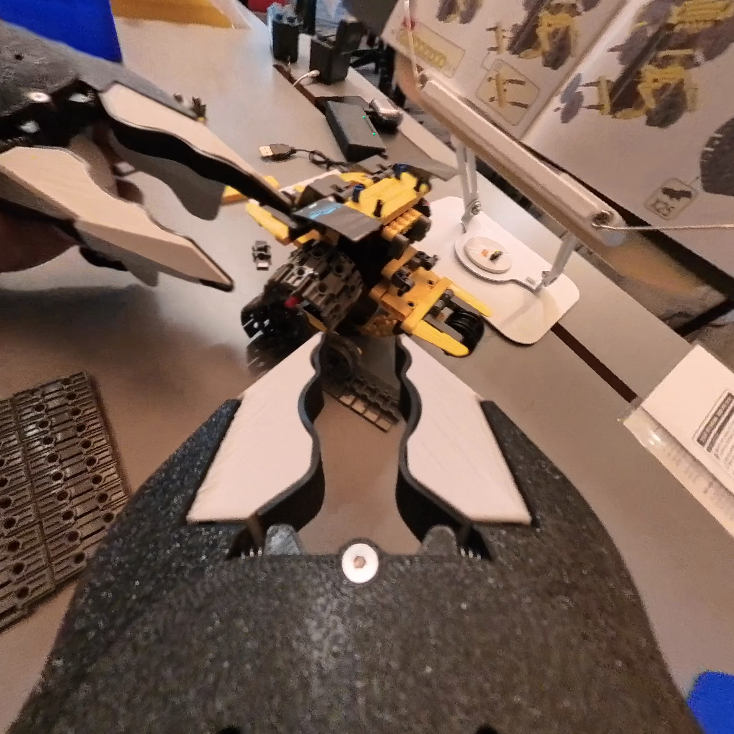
> The model seen at (397, 246): less than 33 centimetres from camera? (yes/no)
yes
> Pixel (128, 379): less than 17 centimetres from camera? (yes/no)
no
> Pixel (537, 140): less than 30 centimetres from camera? (yes/no)
yes
> Pixel (116, 418): less than 9 centimetres from camera? (yes/no)
no
> Pixel (412, 494): less than 3 centimetres from camera? (yes/no)
no
> Pixel (411, 70): less than 20 centimetres from camera? (yes/no)
no
